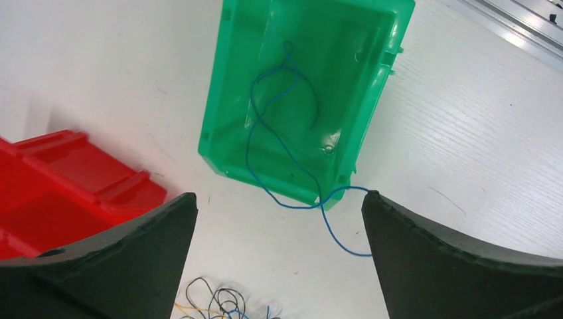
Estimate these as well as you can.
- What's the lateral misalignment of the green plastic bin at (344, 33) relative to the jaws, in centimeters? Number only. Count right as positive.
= 6.2
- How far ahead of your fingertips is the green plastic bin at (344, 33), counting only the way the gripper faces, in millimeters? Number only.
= 168
